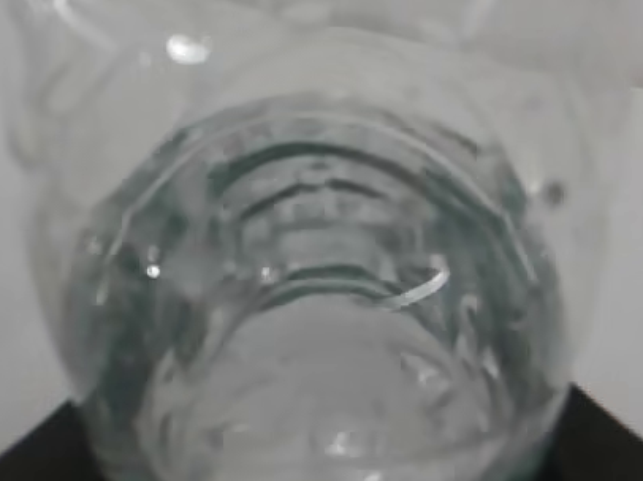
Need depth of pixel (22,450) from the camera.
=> Roughly 8.3 cm.
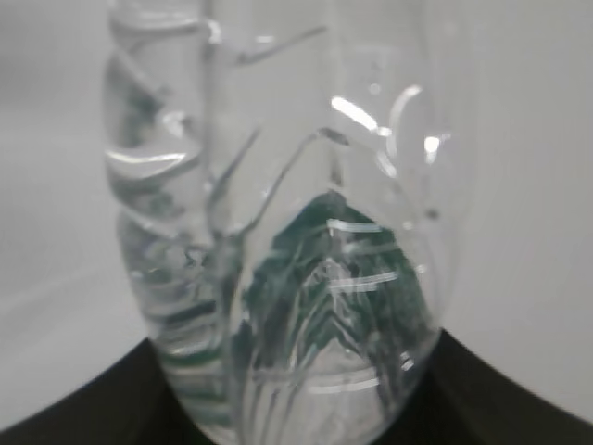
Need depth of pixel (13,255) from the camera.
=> Roughly 20.8 cm.
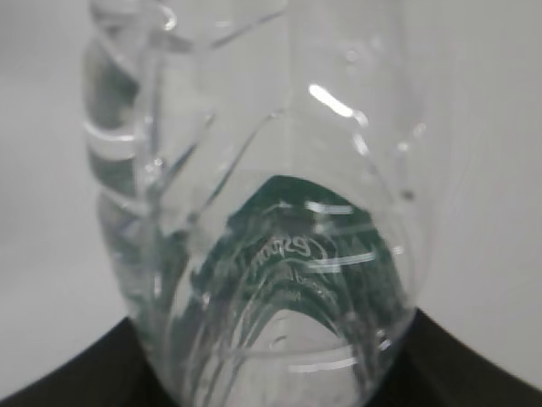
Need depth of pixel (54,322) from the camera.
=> Roughly 27.3 cm.
